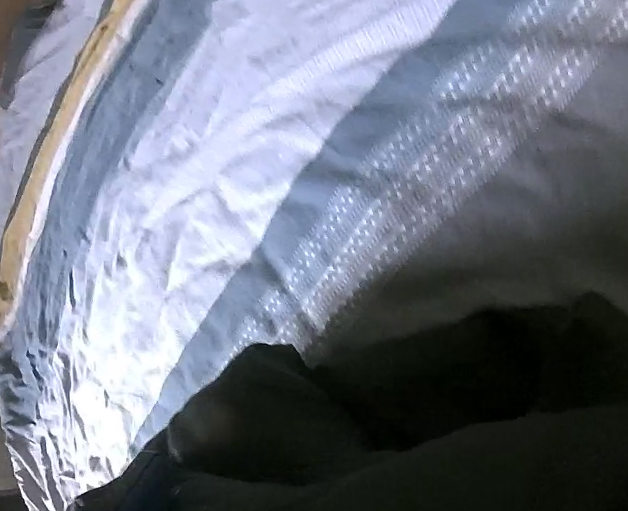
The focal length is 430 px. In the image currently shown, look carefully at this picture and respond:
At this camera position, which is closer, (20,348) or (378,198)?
(378,198)

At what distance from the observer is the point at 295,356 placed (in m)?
0.249

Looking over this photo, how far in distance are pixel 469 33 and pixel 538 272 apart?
0.150 meters

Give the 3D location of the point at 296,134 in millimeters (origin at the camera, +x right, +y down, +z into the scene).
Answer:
(-13, -89, 306)

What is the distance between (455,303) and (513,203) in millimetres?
58

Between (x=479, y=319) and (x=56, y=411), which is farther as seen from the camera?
(x=56, y=411)

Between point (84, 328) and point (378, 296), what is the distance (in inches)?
19.06

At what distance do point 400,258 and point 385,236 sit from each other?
0.055ft

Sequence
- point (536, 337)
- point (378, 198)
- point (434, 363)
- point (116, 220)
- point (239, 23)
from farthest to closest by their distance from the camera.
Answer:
point (116, 220) → point (239, 23) → point (378, 198) → point (434, 363) → point (536, 337)

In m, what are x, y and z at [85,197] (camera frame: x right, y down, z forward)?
(-0.363, -0.106, 0.615)

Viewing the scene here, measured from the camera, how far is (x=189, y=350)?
357 millimetres

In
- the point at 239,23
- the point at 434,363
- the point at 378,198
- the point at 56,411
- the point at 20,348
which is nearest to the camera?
the point at 434,363

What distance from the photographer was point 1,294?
3.364 feet

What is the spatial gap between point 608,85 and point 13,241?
1.265 metres

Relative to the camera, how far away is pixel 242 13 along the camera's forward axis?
1.318ft

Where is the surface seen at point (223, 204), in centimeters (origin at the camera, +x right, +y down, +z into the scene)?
(-7.6, -4.4, 35.7)

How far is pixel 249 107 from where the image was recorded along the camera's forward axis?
35.5 centimetres

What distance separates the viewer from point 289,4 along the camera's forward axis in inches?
13.76

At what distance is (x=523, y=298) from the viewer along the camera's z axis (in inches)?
7.16

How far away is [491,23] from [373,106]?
0.093 metres

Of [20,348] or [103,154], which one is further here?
[20,348]

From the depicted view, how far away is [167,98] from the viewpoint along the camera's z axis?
1.567ft

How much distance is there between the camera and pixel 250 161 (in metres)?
0.340
